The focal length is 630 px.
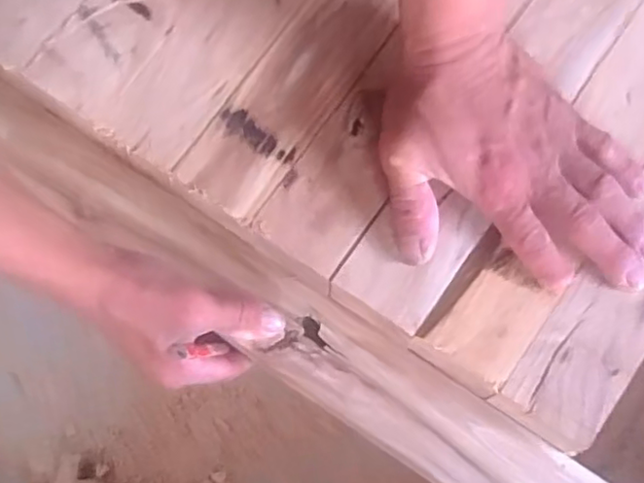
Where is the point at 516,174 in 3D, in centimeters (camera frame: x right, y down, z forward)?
(11.1, -3.5, 37.7)

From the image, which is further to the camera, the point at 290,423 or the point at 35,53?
the point at 290,423

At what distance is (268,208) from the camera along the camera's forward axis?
1.321 feet

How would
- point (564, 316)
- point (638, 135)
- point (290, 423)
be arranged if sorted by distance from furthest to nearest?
point (290, 423) → point (638, 135) → point (564, 316)

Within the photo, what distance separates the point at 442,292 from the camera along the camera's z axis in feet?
1.26

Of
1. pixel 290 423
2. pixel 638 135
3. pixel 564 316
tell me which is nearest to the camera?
pixel 564 316

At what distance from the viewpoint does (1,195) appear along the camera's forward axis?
0.35 metres

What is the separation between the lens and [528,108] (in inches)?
15.32

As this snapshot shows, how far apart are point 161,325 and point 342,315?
11.7 centimetres

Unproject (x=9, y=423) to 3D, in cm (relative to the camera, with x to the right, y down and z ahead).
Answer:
(-50.4, 29.5, 98.7)

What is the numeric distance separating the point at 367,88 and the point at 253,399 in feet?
2.25

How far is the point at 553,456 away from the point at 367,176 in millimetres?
212

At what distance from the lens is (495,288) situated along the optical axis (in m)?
0.38

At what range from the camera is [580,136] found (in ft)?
1.30

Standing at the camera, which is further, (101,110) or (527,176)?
(101,110)

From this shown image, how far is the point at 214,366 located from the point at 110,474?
639 mm

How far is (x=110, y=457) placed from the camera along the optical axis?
95.6 cm

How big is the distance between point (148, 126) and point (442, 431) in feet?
0.89

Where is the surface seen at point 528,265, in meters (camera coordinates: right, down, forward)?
(0.122, 0.017, 0.378)

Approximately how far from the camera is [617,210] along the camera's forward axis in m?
0.38

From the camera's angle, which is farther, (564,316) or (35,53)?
(35,53)

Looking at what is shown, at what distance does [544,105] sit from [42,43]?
0.32 metres

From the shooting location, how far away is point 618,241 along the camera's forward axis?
375 mm
